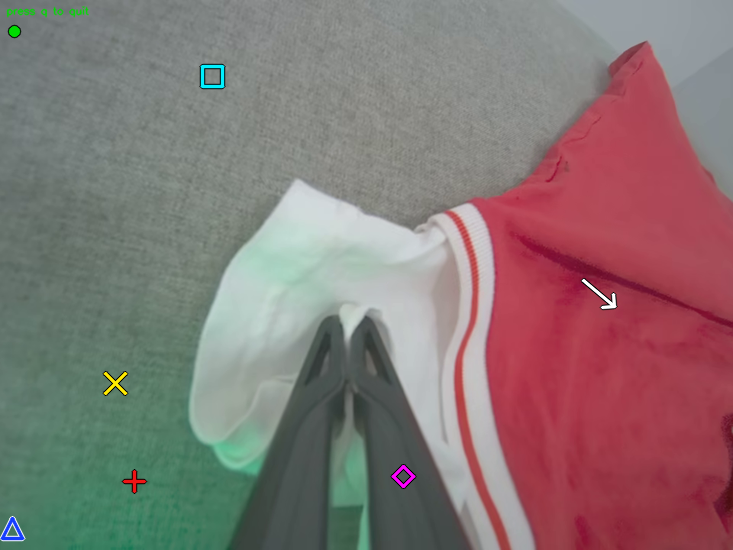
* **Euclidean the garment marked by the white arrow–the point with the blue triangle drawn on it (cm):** 20.8
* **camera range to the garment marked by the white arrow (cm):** 16.4
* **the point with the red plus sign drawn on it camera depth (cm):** 7.9
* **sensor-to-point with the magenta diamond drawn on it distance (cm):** 6.2
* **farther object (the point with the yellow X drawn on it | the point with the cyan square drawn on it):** point with the cyan square drawn on it
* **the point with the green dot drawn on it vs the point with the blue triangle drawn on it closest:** point with the blue triangle drawn on it
